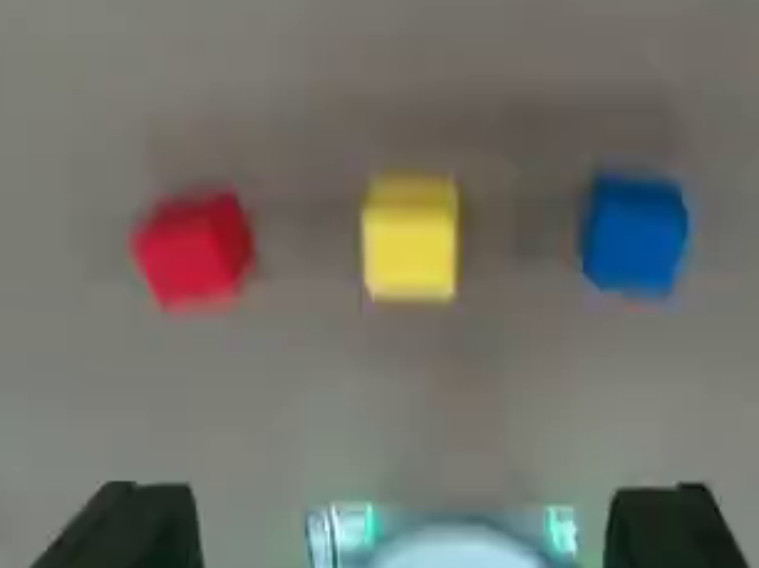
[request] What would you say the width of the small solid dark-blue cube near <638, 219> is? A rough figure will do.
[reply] Probably around 2 in.
